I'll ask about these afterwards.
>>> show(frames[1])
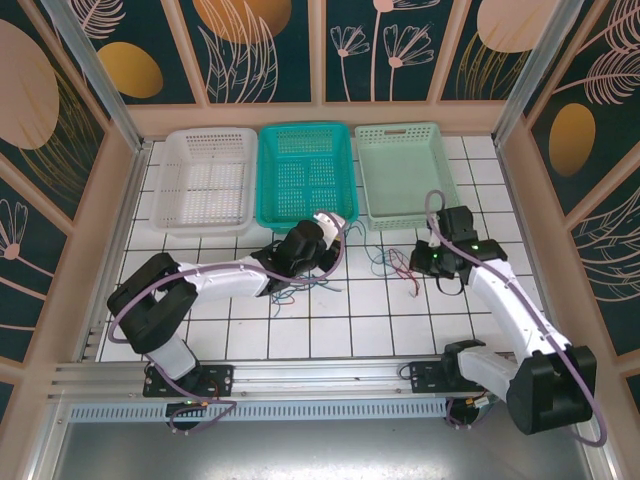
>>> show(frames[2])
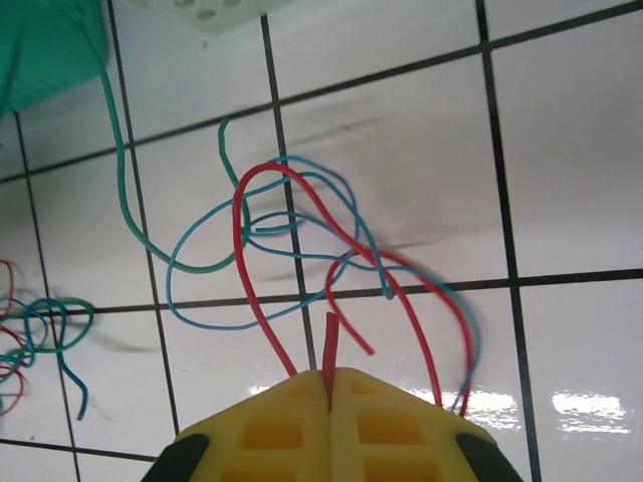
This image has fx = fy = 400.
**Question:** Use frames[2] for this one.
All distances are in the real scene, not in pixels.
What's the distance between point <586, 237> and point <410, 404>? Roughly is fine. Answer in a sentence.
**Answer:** Point <410, 404> lies at a distance from point <586, 237> of about 5 inches.

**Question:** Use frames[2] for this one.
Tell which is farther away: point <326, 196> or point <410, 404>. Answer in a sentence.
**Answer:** Between point <326, 196> and point <410, 404>, the more distant from the lens is point <326, 196>.

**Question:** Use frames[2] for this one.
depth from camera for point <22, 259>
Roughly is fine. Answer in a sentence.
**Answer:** From where the picture was taken, point <22, 259> is about 11 inches away.

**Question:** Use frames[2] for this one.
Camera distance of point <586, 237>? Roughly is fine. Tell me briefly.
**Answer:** Along the camera's viewing axis, point <586, 237> is 6 inches out.

